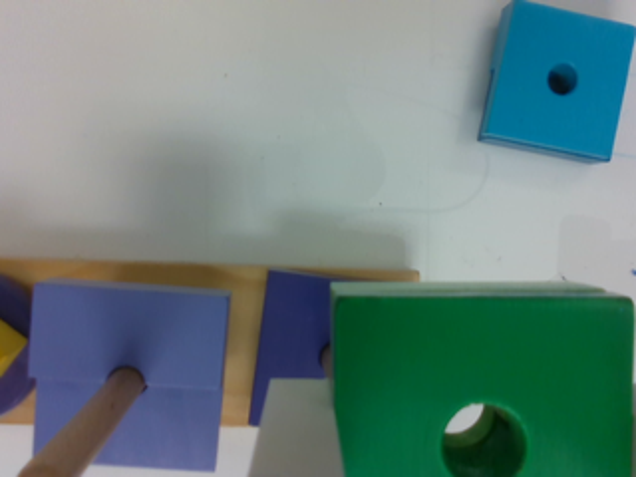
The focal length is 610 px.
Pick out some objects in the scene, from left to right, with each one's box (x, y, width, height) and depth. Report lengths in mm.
yellow block: [0, 320, 28, 58], 282 mm
blue square block: [30, 280, 201, 191], 246 mm
purple square block: [248, 270, 88, 155], 304 mm
blue square block: [479, 0, 157, 161], 333 mm

